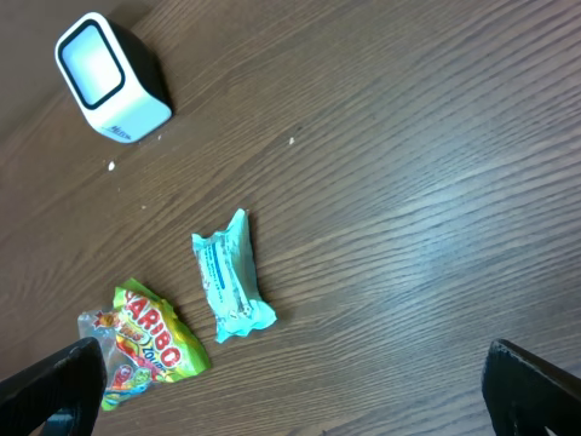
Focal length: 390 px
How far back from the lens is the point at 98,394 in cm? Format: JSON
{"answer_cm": 9.4}

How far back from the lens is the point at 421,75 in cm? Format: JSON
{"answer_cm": 35.5}

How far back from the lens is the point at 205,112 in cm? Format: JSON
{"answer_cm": 46.5}

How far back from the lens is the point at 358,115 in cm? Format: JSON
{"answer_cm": 37.9}

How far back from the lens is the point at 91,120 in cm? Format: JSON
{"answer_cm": 46.3}

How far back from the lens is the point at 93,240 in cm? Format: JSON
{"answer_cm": 53.5}

